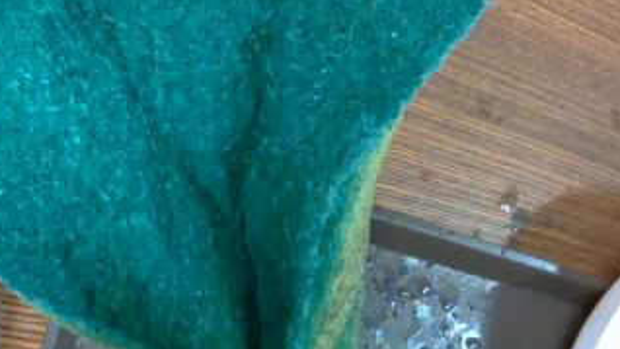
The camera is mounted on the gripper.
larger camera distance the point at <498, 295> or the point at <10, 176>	The point at <498, 295>
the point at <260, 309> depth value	9 cm
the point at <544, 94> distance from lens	32 cm
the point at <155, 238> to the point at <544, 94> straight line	28 cm
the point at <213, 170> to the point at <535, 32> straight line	27 cm
